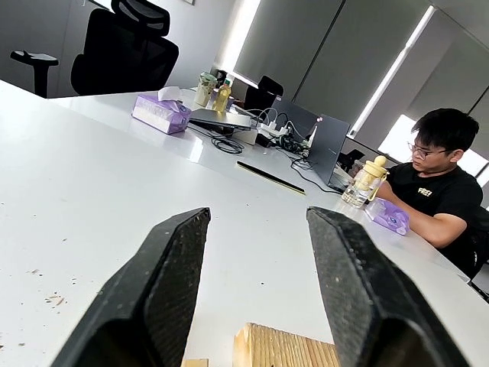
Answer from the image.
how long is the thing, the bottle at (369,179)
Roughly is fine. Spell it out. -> nineteen centimetres
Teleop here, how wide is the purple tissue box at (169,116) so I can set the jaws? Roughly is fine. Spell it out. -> seven centimetres
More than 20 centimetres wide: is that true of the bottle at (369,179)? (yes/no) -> no
